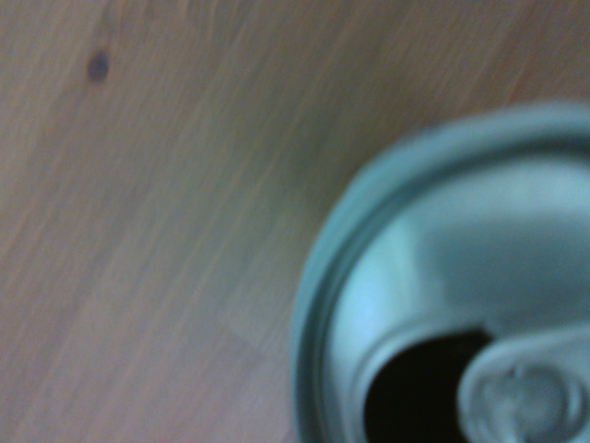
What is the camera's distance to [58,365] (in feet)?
0.800

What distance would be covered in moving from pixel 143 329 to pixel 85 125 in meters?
0.088

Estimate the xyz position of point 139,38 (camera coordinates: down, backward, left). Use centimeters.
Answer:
(-7.1, -21.8, 6.0)

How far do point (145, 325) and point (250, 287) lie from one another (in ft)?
0.160

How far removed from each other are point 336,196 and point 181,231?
0.065 m

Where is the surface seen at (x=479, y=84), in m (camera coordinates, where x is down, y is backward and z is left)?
(-0.051, -0.207, -0.068)

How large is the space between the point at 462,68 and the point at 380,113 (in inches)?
1.32

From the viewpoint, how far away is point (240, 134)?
0.219 meters

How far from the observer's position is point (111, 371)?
24.2 cm

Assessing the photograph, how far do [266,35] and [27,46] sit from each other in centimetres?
9.9

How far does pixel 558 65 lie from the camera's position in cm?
20.3

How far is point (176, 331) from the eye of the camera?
237mm

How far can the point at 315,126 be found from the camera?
21.6cm

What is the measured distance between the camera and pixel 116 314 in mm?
238

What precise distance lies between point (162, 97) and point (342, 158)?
74 mm

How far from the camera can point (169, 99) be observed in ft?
0.721

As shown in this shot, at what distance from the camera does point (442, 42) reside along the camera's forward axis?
0.678 feet

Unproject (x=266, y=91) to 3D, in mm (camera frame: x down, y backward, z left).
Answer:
(-51, -216, 11)
